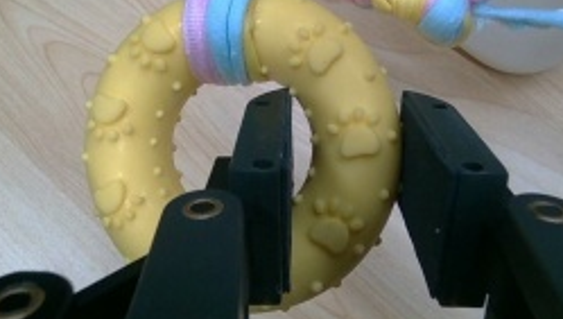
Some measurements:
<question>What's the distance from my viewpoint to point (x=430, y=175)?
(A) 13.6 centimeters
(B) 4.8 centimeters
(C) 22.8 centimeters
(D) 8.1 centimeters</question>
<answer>D</answer>
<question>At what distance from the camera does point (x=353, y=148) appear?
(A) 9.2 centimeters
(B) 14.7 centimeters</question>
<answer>A</answer>
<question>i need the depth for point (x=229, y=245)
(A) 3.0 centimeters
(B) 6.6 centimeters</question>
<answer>B</answer>
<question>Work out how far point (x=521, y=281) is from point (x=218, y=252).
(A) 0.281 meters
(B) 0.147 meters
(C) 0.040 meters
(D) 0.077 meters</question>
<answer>C</answer>
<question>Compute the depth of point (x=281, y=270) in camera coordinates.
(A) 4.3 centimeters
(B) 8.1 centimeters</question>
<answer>B</answer>
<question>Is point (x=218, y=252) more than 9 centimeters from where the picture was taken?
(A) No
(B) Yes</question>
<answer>A</answer>
